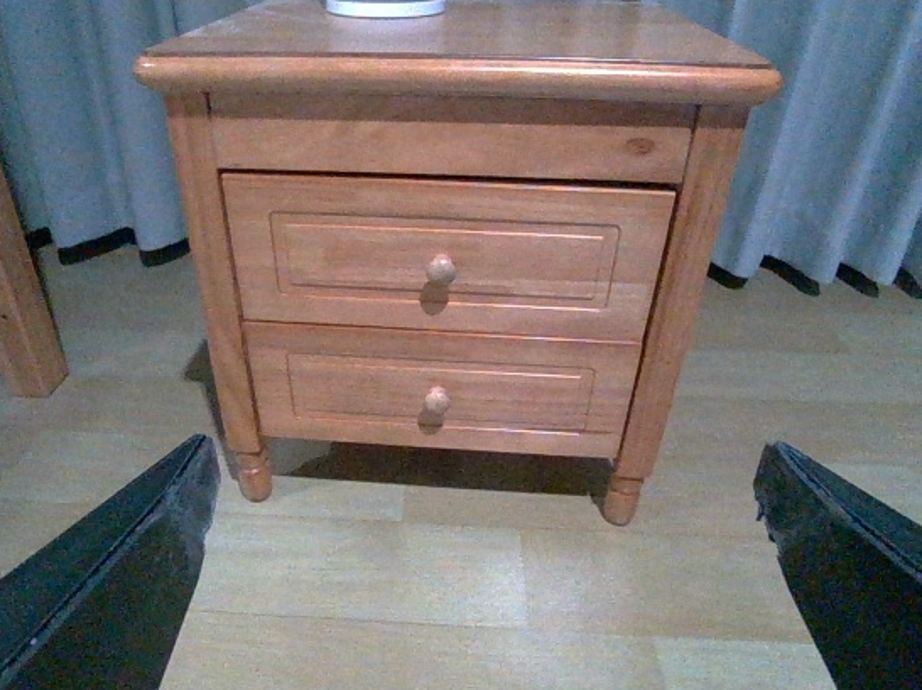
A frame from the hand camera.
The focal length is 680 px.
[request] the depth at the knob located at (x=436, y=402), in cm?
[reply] About 61.7 cm
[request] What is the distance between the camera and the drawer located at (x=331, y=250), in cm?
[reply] About 55.6 cm
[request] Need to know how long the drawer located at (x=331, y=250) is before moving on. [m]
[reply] About 0.349 m
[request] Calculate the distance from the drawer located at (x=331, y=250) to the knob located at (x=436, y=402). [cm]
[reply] About 17.0 cm
